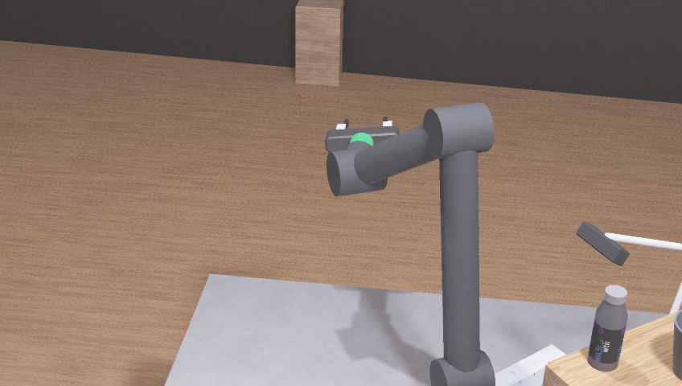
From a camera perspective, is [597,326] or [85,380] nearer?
[597,326]

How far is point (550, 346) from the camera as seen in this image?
191.9 cm

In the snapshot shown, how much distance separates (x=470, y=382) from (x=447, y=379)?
4.2 cm

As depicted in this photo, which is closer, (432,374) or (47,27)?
(432,374)

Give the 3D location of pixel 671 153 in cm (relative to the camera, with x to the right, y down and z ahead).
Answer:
(136.3, -16.4, 419.6)

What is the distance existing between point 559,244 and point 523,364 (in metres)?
1.764

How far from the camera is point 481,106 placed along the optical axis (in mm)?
1609

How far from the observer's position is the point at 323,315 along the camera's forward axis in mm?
2062

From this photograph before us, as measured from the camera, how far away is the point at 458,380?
1.713 m

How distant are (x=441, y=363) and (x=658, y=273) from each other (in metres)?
1.925

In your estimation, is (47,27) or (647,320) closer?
(647,320)

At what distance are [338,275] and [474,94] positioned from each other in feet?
5.226

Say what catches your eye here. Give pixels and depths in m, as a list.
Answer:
- bottle (609, 330): 1.426 m

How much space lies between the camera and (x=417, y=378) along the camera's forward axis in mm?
1901

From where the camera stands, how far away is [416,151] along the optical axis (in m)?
1.657

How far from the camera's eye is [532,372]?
6.082 ft

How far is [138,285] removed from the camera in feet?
10.853

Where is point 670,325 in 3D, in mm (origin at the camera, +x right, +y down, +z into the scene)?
(506, 203, 1562)
